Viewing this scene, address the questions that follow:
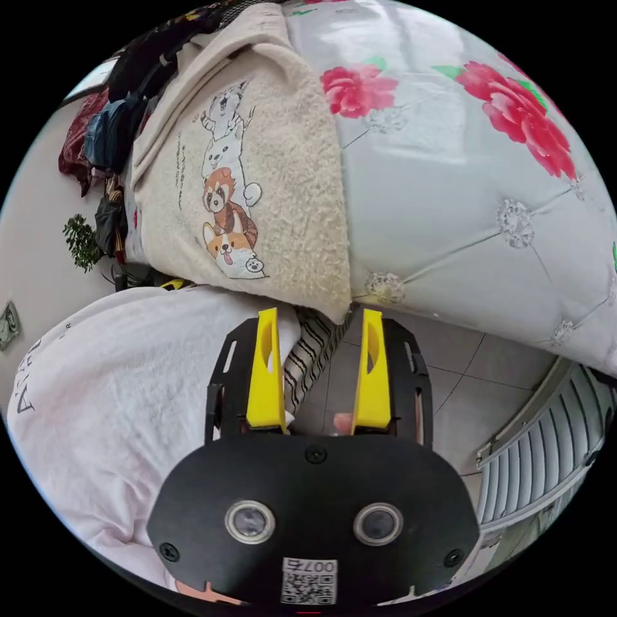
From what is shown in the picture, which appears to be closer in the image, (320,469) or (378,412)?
(320,469)

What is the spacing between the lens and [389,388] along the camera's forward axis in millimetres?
68

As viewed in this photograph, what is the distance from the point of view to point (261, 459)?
0.042 meters

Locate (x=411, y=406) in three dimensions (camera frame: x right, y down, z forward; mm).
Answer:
(41, 37, 60)

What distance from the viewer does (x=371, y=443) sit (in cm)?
4.5

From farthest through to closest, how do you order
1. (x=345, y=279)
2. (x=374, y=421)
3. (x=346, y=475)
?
(x=345, y=279) > (x=374, y=421) > (x=346, y=475)

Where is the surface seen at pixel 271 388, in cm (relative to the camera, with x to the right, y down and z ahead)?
(-1.6, 3.1, 7.1)

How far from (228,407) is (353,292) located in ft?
0.397

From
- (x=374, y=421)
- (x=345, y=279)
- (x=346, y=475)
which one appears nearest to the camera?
(x=346, y=475)

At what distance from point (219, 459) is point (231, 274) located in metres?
0.180

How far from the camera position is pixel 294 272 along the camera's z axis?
0.152 m

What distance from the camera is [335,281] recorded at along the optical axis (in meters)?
0.139

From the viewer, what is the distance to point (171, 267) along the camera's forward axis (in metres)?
0.269

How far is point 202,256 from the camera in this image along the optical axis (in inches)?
8.05

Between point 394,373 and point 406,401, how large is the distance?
0.56 inches

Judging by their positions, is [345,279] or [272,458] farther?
[345,279]

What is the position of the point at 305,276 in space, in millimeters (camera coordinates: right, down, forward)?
(-2, -32, 148)

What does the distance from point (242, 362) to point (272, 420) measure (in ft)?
0.109

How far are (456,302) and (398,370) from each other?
0.080 meters

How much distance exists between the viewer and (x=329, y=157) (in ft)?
0.298

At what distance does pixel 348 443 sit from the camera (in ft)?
0.151
